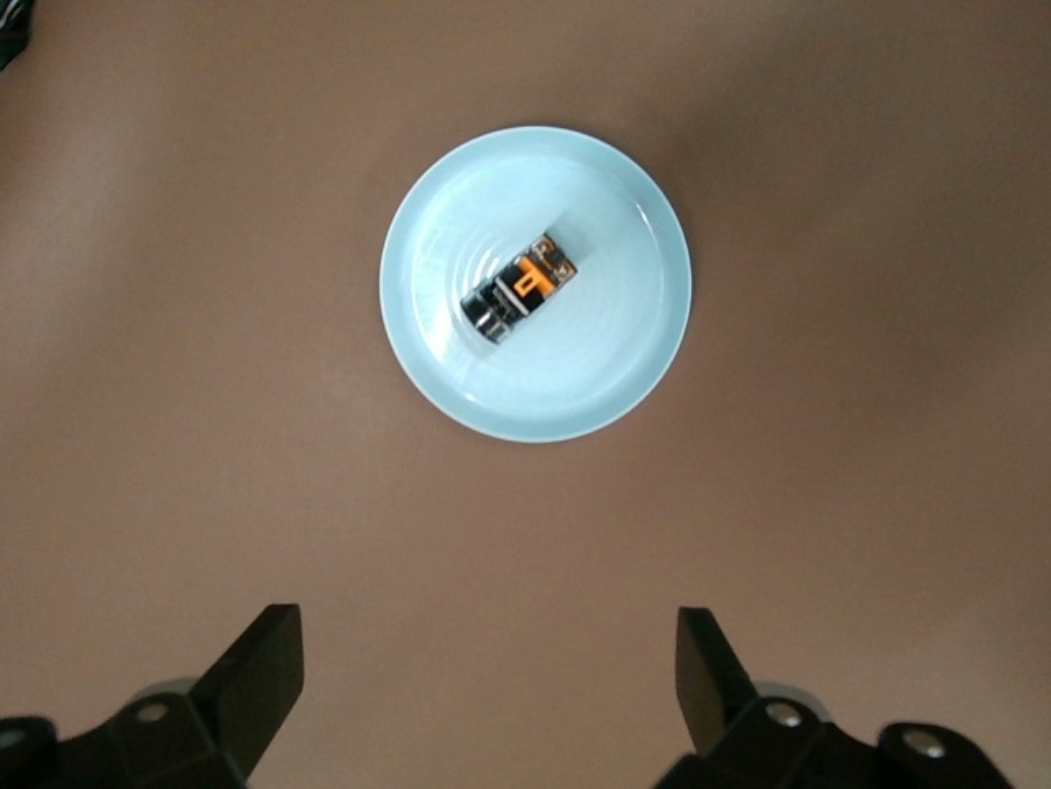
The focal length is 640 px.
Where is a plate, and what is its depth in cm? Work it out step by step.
Position in the image: (578, 362)
Endpoints: (535, 127), (535, 441)
Apparent size = 441 - 127 = 314 px
Real size: about 18.6 cm
Distance = focal length * real size / apparent size = 640 * 18.6 / 314 = 37.9 cm
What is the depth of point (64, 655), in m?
0.48
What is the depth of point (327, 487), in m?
0.44
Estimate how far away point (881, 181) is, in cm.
37.0
